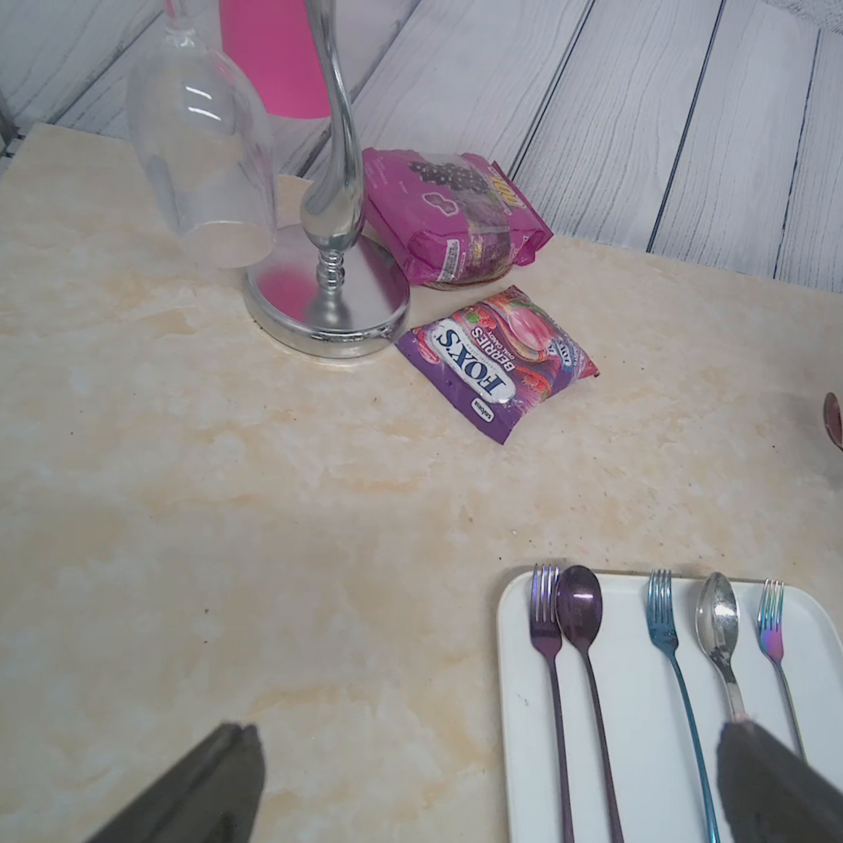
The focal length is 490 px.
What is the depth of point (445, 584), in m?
0.34
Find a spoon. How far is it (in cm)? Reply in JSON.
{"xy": [580, 589], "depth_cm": 34.2}
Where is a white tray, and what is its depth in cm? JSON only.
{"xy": [642, 707], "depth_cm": 33.6}
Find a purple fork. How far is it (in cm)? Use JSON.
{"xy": [546, 638], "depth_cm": 33.3}
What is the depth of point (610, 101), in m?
0.55
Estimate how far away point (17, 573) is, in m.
0.28
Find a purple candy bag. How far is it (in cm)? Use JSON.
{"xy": [459, 227], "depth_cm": 43.4}
